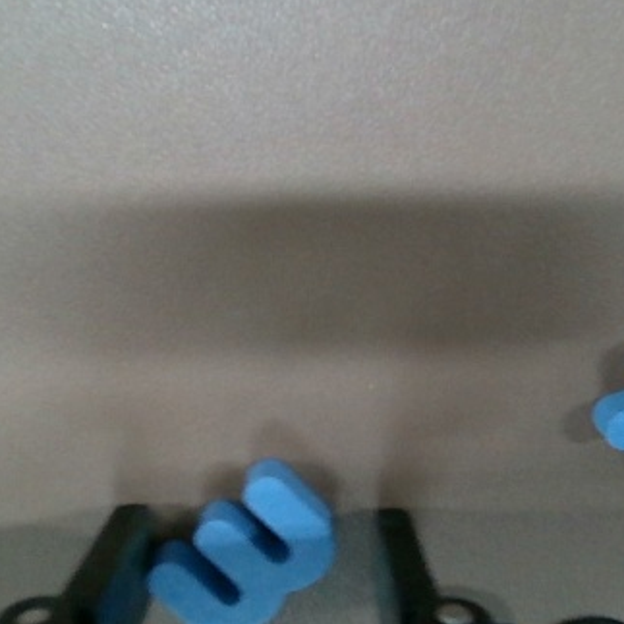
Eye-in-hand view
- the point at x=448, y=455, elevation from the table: 0.000 m
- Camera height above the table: 0.137 m
